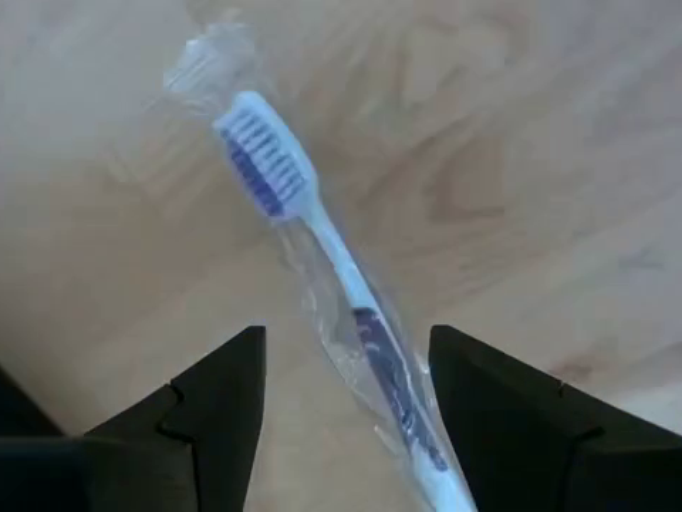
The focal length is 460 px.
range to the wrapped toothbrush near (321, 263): 13.7 centimetres
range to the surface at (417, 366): 15.0 centimetres
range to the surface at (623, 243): 13.6 centimetres
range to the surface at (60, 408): 15.4 centimetres
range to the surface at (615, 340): 14.8 centimetres
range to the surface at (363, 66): 11.8 centimetres
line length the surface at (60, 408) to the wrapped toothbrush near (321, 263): 10.9 centimetres
